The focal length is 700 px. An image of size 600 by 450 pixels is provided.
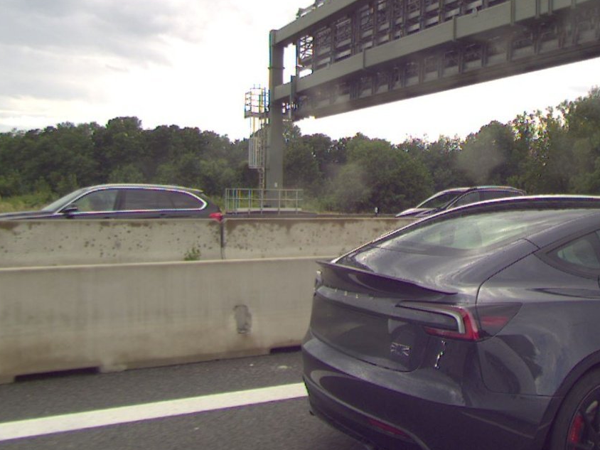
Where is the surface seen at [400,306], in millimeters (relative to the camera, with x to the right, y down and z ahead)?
(404, 311, 2763)

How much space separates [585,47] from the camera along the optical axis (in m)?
19.7

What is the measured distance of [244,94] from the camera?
38251 millimetres

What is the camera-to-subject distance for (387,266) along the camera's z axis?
2.89 m

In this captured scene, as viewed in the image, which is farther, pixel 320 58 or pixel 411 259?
pixel 320 58

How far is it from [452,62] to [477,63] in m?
3.27

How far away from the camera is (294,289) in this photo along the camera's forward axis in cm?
361

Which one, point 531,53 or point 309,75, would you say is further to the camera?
point 309,75

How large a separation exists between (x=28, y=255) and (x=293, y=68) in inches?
1115

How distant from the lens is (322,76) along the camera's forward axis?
31.5 m

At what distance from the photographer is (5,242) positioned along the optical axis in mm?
9598

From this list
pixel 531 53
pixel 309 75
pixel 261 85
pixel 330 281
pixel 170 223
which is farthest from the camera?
pixel 261 85

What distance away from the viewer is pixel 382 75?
28.8 m

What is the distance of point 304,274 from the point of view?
12.4ft

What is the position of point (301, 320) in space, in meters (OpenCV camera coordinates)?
(0.02, 0.47, 3.62)

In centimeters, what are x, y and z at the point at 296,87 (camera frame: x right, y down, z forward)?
(-13, -653, 3433)

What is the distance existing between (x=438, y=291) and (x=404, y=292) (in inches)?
5.8

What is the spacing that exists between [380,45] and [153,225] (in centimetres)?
1821

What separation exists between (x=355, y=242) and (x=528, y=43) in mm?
21270

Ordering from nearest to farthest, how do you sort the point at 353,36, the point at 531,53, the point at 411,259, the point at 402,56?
1. the point at 411,259
2. the point at 531,53
3. the point at 402,56
4. the point at 353,36

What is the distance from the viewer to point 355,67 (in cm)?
2869

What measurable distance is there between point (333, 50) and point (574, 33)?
15.5m
